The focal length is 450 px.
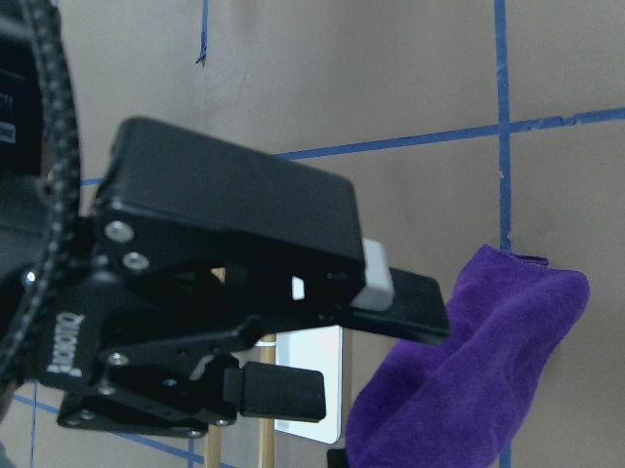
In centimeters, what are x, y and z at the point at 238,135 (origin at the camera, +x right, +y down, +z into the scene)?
(-10.2, -13.3, 61.2)

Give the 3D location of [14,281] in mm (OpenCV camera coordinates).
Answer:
(-71, 12, 106)

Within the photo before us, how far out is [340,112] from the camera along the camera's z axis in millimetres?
531

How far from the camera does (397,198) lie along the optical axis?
0.487 metres

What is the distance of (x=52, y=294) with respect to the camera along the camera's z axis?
0.105 metres

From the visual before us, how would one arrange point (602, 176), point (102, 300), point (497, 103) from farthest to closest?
point (497, 103), point (602, 176), point (102, 300)

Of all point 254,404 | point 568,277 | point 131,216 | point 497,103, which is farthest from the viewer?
point 497,103

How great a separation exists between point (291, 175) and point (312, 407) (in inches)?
5.42

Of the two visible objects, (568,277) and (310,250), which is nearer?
(310,250)

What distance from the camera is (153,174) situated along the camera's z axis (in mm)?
100

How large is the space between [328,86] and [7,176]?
0.469 meters

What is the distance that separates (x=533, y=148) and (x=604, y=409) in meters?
0.234

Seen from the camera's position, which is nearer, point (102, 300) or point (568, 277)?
point (102, 300)

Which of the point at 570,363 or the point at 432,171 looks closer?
the point at 570,363

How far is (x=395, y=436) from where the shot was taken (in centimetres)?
21.8

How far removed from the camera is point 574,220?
0.399 m

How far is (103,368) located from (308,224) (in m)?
0.083

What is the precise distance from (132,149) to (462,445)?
212mm

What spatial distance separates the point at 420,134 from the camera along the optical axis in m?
0.478

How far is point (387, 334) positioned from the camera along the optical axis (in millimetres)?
145

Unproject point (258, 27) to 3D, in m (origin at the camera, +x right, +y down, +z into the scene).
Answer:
(-0.074, -0.275, 0.605)

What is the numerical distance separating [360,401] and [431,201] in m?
0.276

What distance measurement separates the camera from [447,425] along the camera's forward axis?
227 millimetres
